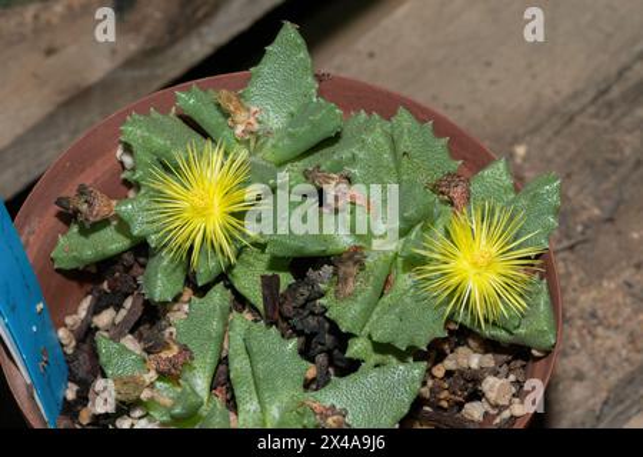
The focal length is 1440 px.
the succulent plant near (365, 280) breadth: 111 mm
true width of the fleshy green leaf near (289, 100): 20 mm
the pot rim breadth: 116 mm
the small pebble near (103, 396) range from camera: 335 mm
